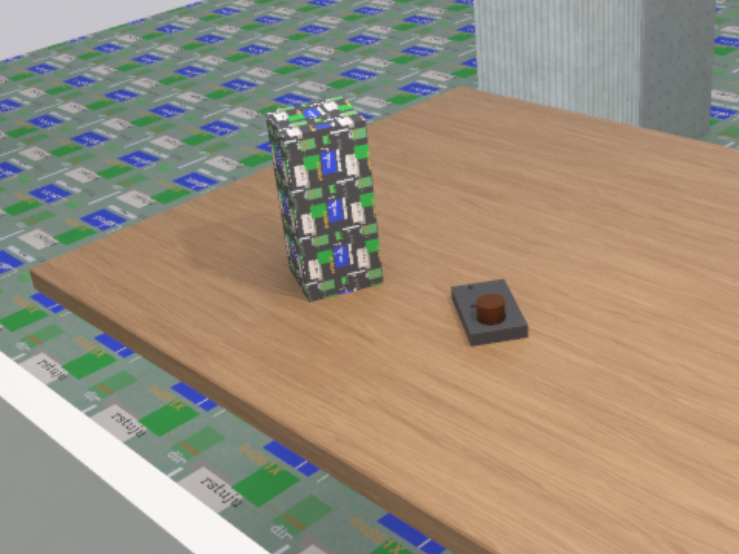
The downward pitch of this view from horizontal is 28 degrees.
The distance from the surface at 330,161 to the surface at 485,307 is 215 millimeters.
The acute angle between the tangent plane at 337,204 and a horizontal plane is 90 degrees.
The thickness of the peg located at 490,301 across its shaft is 28 millimeters.
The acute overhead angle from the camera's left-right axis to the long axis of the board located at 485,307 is 83 degrees.
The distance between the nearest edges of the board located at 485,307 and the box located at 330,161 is 84 millimeters.
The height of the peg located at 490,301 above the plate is 19 millimeters.
